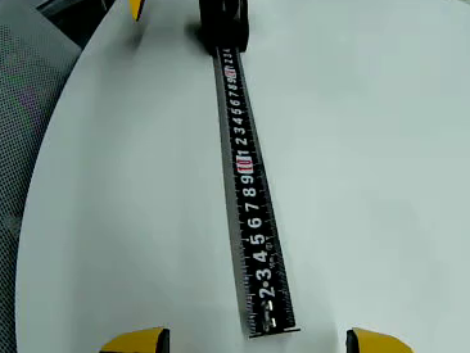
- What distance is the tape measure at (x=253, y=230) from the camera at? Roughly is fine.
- approximately 0.16 metres
